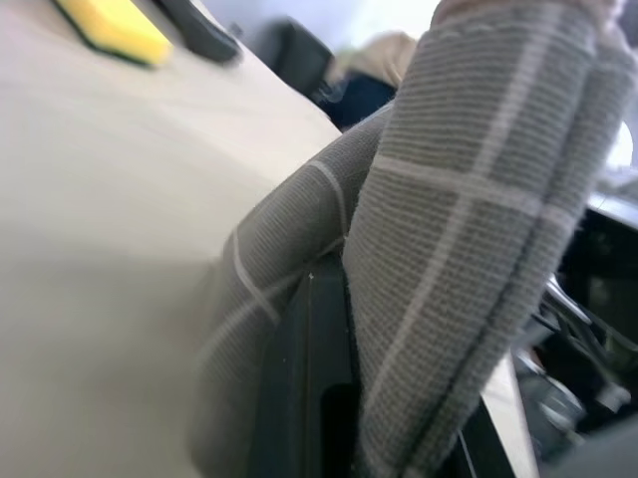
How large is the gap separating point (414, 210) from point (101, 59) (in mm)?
340

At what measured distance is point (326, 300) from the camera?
6.9cm

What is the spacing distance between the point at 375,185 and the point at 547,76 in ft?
0.093

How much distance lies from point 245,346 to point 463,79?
0.065 meters

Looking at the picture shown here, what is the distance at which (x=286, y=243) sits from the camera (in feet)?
0.282

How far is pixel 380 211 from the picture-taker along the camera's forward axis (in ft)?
0.207

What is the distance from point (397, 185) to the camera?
6.1cm

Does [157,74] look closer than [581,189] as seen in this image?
No

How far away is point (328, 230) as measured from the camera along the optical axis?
3.45 inches

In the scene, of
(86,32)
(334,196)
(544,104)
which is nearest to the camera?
(544,104)

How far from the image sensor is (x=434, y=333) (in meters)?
0.055

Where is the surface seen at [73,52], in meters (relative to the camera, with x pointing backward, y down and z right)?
(-0.289, -0.140, -0.181)

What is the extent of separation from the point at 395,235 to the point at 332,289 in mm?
18

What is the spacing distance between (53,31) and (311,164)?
0.314 metres

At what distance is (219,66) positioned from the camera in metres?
0.475

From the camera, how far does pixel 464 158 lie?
55mm

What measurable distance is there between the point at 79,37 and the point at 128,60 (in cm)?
3.8

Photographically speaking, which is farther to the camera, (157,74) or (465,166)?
(157,74)

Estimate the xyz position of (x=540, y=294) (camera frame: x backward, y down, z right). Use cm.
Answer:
(-5.5, 0.8, 3.2)

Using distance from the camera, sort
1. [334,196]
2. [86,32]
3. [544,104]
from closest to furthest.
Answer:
[544,104]
[334,196]
[86,32]

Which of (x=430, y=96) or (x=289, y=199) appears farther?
(x=289, y=199)

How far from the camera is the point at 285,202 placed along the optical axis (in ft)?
0.289

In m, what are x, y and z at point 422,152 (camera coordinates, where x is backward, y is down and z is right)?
(-0.059, -0.013, 0.016)
